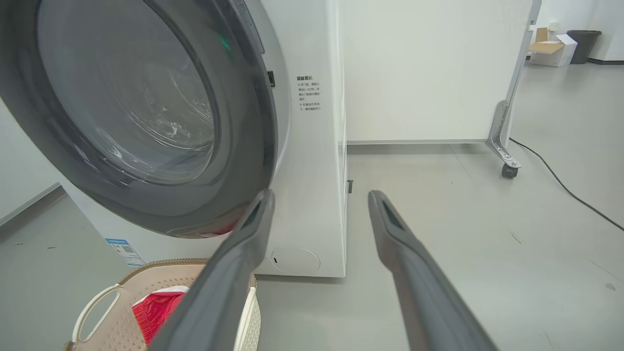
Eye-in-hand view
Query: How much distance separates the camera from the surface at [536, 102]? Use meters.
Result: 1.48 m
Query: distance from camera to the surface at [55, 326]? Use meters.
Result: 0.56 m
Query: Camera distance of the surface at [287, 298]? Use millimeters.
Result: 579 mm
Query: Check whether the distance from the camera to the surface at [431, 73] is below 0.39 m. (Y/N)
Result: N
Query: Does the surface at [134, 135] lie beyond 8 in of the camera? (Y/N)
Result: Y
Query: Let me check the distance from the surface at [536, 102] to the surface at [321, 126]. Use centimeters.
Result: 190 cm
